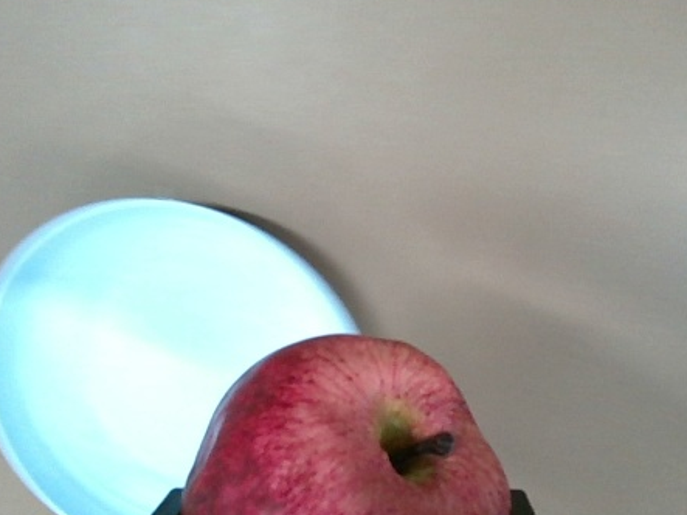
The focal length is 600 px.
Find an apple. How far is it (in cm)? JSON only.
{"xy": [346, 504], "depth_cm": 10.9}
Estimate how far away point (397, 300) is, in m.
0.304
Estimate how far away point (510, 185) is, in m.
0.284
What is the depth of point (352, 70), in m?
0.276
